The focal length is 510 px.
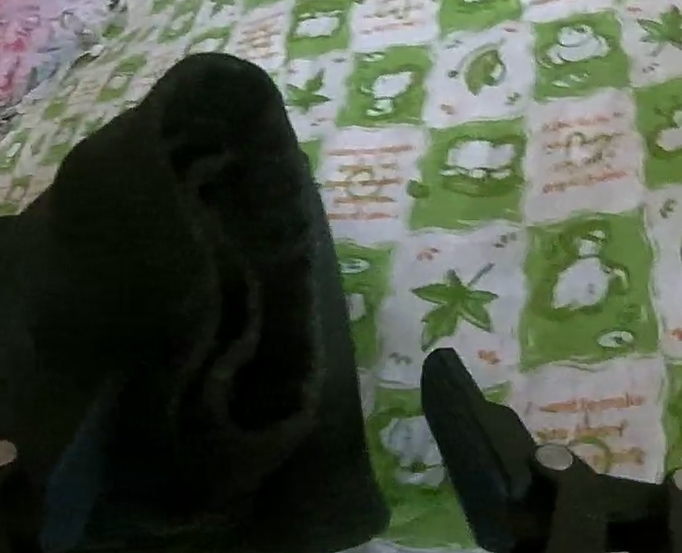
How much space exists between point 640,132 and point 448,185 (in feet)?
0.229

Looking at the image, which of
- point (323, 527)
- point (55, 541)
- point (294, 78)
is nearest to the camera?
point (55, 541)

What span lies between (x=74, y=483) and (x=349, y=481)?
0.190 ft

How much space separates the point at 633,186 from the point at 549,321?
49 mm

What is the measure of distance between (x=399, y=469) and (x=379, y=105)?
13.9 centimetres

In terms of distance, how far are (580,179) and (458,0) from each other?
0.110 metres

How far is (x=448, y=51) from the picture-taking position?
0.192 metres

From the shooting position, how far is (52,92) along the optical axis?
35.5 centimetres

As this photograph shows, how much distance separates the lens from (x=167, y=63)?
0.282 m

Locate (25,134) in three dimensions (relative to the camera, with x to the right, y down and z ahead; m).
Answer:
(-0.259, -0.114, 0.345)

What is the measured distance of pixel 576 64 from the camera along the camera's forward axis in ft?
0.533

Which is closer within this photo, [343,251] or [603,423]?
[603,423]

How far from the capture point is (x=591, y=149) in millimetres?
146

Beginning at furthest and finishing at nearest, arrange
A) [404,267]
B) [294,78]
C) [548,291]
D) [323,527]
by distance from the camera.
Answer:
[294,78] > [404,267] > [548,291] > [323,527]

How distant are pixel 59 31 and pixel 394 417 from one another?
427 millimetres

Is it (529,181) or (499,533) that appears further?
(529,181)

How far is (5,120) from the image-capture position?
1.220 ft

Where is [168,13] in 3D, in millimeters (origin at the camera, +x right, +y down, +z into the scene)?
(-123, -191, 315)

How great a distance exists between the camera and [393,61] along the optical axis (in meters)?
0.202

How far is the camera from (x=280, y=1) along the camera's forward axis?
0.249 m

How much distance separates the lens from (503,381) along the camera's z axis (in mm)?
128

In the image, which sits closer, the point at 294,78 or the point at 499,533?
the point at 499,533

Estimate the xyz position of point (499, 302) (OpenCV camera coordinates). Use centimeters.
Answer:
(4.6, 0.8, 13.9)
